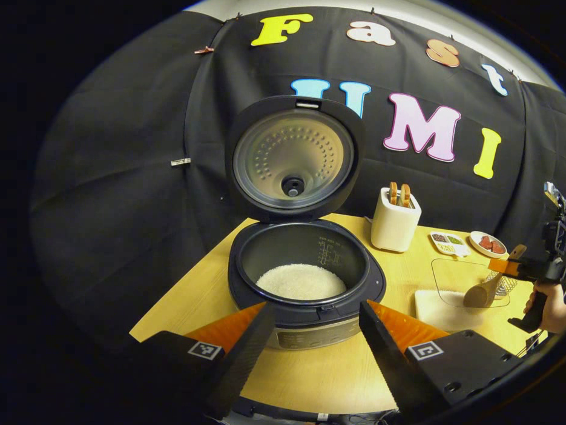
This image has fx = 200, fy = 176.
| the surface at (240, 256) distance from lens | 11.1 in. |
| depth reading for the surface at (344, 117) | 9.7 in. |
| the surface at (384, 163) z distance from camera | 27.3 in. |
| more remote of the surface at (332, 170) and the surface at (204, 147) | The surface at (204, 147). |
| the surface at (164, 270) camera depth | 30.3 in. |
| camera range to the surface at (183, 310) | 12.8 in. |
